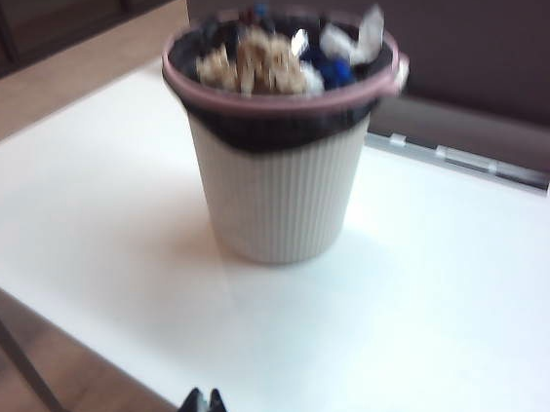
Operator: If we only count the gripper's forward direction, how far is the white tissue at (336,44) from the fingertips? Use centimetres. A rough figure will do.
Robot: About 44cm.
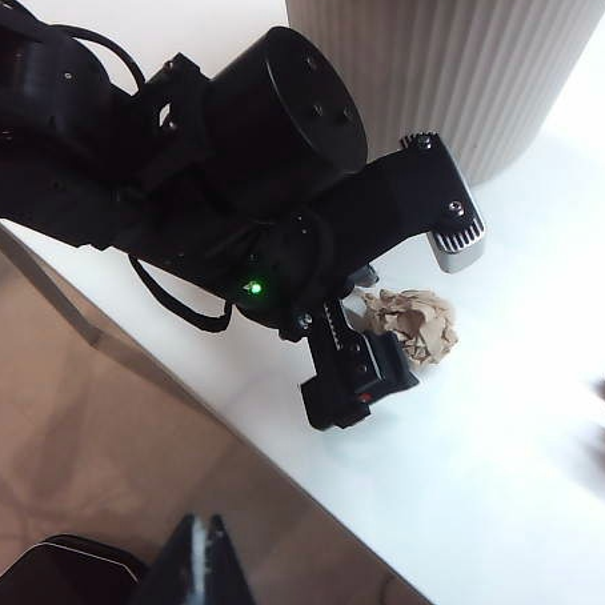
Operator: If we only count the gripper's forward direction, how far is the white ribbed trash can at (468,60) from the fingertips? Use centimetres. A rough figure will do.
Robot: About 28cm.
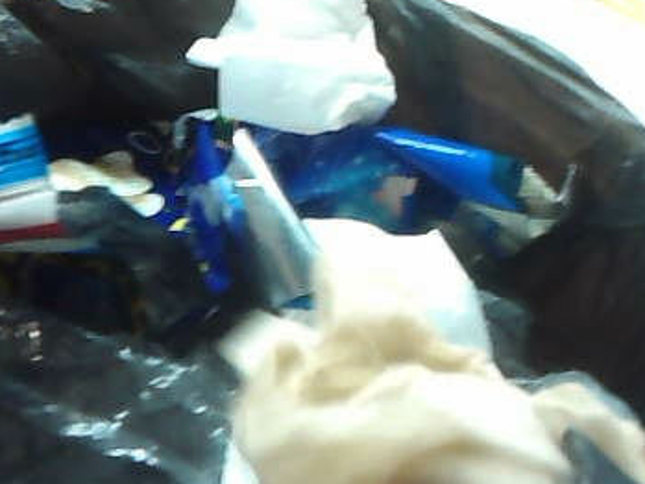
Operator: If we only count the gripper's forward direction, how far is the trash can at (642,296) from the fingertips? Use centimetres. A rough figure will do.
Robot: About 10cm.
